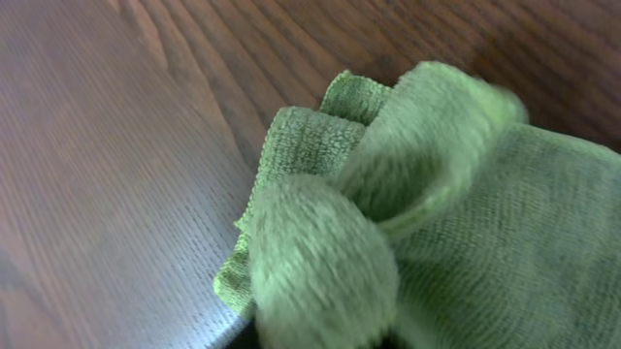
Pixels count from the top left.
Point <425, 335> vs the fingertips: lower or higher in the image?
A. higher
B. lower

B.

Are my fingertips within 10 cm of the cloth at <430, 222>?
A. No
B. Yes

B.

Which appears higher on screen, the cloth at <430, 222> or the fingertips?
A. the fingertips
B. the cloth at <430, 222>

B.

